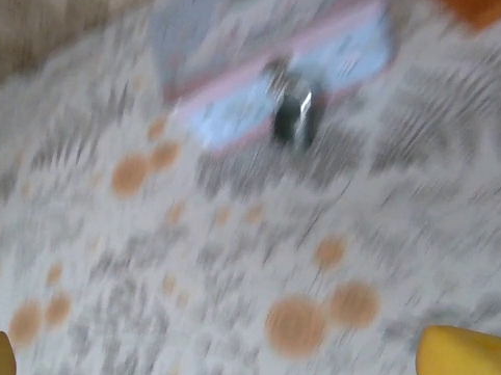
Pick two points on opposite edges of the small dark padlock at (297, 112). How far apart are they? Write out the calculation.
Physical span: about 6.2 cm
Opposite edges: (292, 71), (302, 150)
Span in the image = sqrt((302 - 292)^2 + (150 - 71)^2) = 80 px
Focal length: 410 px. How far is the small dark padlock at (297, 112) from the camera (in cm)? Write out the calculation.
Depth = focal length * physical span / span in the image = 410 * 6.2 / 80 = 31.8 cm
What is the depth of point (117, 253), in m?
0.367
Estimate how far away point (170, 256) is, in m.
0.338
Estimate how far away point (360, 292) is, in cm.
25.9
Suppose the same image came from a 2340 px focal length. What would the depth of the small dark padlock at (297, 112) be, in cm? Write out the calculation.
Depth = focal length * physical span / span in the image = 2340 * 6.2 / 80 = 181.3 cm
